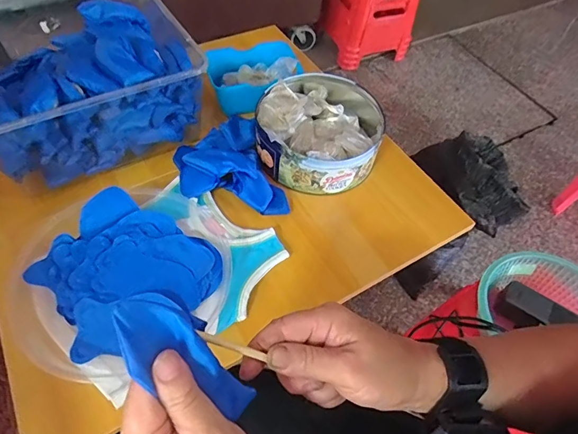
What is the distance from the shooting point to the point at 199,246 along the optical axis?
49.8 cm

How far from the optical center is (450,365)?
0.945ft

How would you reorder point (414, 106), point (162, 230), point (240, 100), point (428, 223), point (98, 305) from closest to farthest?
1. point (98, 305)
2. point (162, 230)
3. point (428, 223)
4. point (240, 100)
5. point (414, 106)

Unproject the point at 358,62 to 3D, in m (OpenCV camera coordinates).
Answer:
(0.251, -0.557, 1.426)

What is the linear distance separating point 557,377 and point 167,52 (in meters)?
0.566

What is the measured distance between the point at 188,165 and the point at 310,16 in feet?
3.486

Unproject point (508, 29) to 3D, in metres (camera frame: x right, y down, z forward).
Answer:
(0.931, -0.794, 1.676)

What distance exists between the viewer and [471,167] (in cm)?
90.7

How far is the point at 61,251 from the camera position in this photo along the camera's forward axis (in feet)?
1.521

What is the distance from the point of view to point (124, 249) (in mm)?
479

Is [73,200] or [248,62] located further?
[248,62]

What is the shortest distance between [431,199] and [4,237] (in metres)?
0.577

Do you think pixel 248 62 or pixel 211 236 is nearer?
pixel 211 236

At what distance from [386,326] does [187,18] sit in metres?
1.080

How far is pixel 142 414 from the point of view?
21.4 centimetres

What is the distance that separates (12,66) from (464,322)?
79.6 centimetres

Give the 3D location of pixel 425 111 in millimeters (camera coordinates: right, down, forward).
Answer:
(476, -365, 1373)

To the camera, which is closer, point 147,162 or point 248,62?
point 147,162

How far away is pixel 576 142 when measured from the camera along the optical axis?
1368 millimetres

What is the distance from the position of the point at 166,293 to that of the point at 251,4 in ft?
3.639

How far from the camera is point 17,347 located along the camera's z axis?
1.377 ft

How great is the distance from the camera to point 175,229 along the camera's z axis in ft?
1.656

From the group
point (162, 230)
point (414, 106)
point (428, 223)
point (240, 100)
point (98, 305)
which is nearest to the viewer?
point (98, 305)
